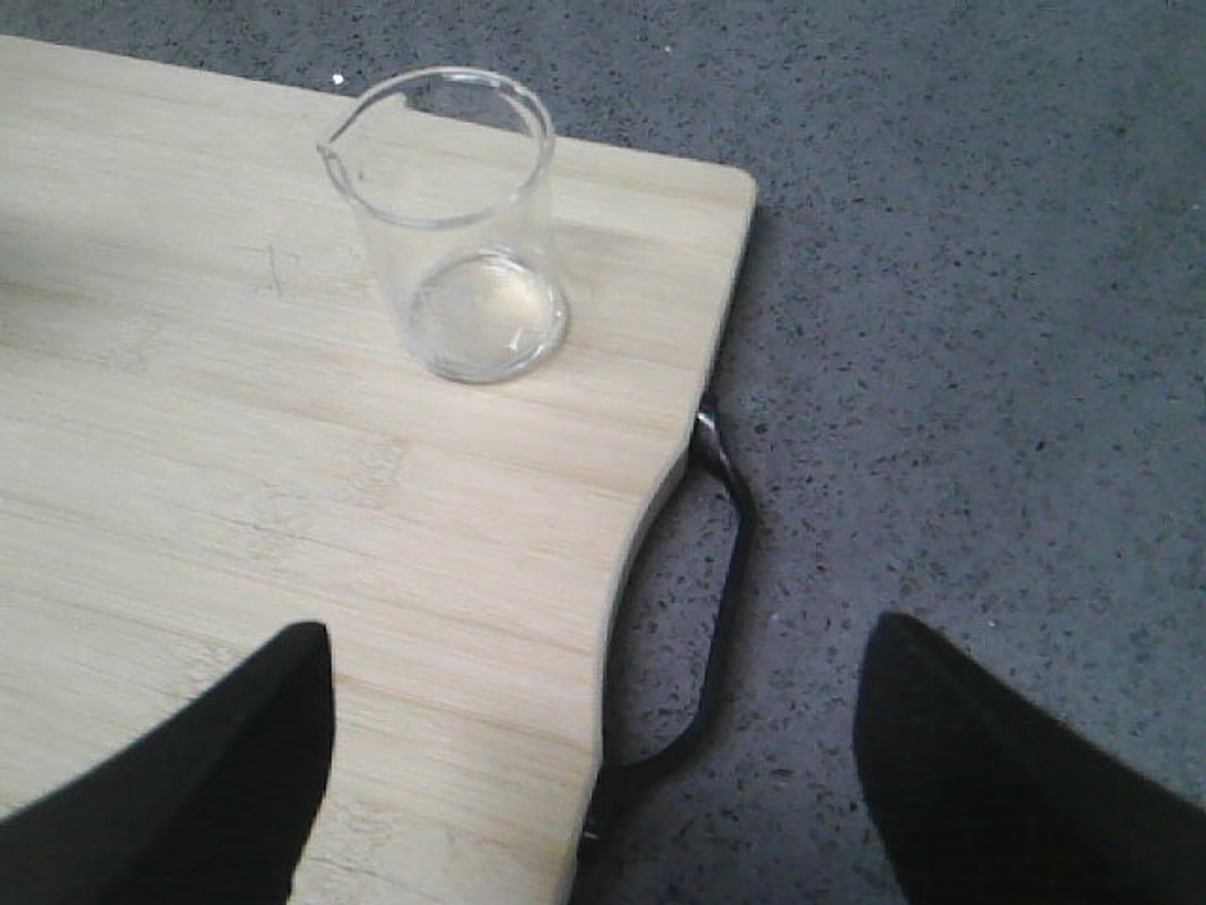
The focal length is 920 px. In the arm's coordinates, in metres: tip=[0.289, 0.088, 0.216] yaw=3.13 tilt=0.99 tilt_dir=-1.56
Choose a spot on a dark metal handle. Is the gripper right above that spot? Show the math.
Dark metal handle: pixel (622, 783)
Where the gripper would land: (640, 854)
Gap right in the picture ~ -0.002 m
Gap up in the picture ~ 0.011 m
Picture right, in the arm's axes = (cos(yaw), sin(yaw)) = (cos(3.13), sin(3.13)) = (-1.000, 0.012)
Picture up, in the arm's axes = (-sin(yaw), cos(yaw)) = (-0.012, -1.000)
Move = gap right * picture right + gap up * picture up = -0.002 * (-1.000, 0.012) + 0.011 * (-0.012, -1.000) = (0.002, -0.011) m
New position = tip + move = (0.289, 0.088) + (0.002, -0.011) = (0.291, 0.077) m
Length of the move = sqrt(0.002**2 + (-0.011)**2) = 0.011 m
Lined up (within 0.02 m)? 0.011 < 0.02, so yes
